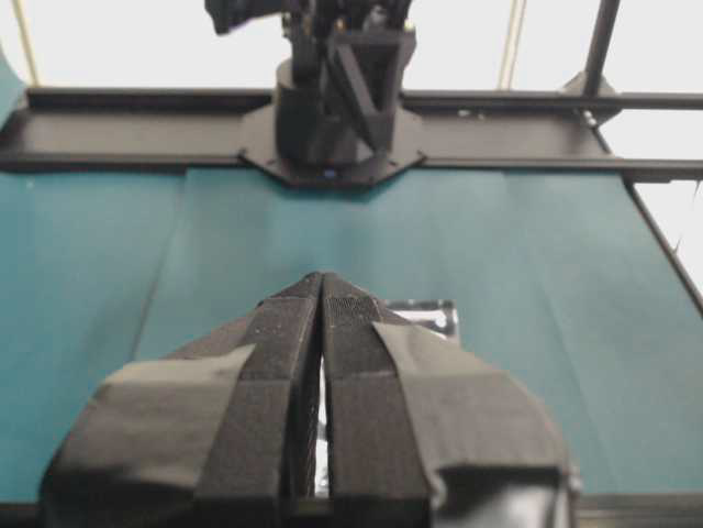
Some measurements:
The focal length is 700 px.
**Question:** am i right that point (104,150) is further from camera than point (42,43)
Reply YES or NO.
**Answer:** NO

